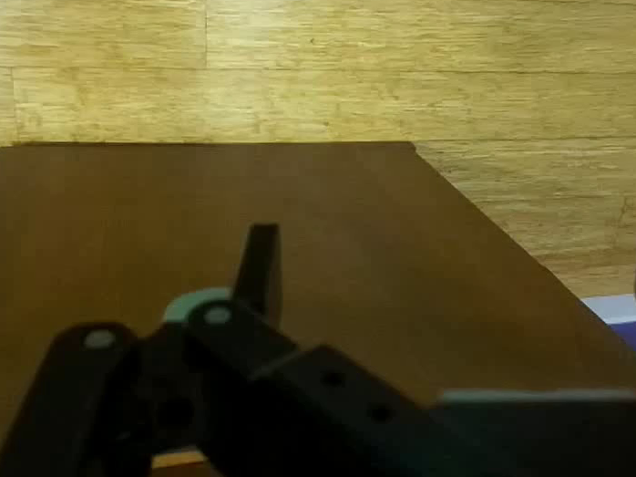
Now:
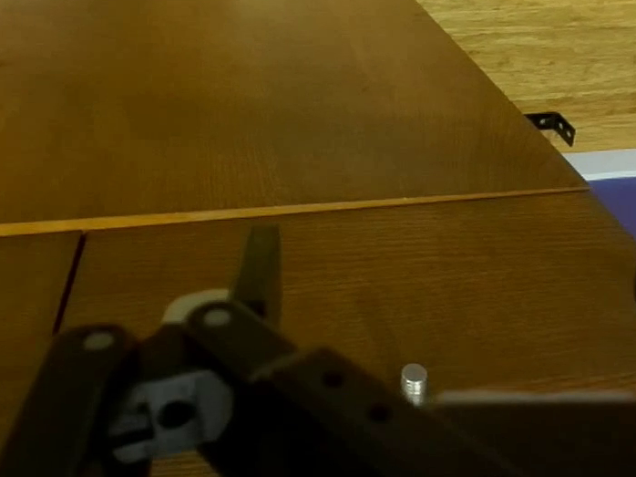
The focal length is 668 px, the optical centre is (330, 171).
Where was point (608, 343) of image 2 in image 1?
out of view
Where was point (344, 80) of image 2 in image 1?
[448, 282]
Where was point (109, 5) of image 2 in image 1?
[203, 193]
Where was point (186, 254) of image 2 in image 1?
hidden
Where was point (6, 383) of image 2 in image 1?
out of view
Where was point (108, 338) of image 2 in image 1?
on the gripper
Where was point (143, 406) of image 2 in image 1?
on the gripper
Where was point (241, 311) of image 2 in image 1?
on the gripper
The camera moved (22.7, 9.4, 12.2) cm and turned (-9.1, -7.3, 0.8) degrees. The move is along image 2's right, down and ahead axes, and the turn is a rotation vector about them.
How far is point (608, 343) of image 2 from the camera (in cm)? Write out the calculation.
Match in image 1: out of view, so can't triangulate
Depth by eye ≈ 34.6 cm
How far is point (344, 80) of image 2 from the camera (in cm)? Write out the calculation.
Match in image 1: (448, 282)
Lens distortion: small
With the camera's turn undone = (448, 282) rotated by (9.1, 7.3, -0.8) degrees = (537, 174)
Parallax in x = 537 - 344 = 193 px
Pixels from centre = 537 - 330 = 207 px
Depth = (focal length · move right - pixels from centre · move ahead) / parallax = (668 · 22.7 - 207 · 12.2) / 193 = (15163.6 - 2525.4) / 193 = 12638.2 / 193 = 65.5 cm
